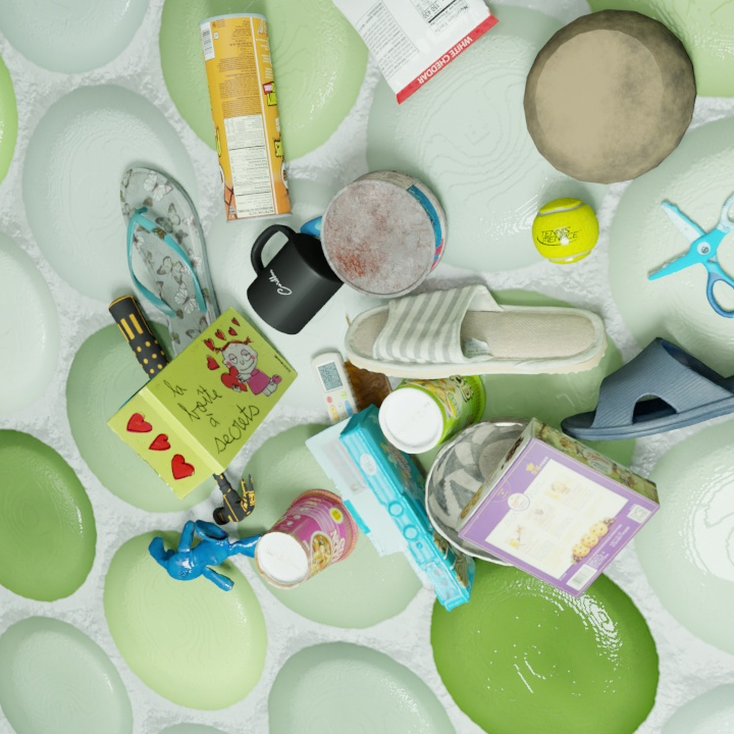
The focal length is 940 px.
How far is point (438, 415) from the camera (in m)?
0.95
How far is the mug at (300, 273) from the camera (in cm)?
105.6
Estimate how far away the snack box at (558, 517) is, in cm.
93.1
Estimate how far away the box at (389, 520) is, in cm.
105.8
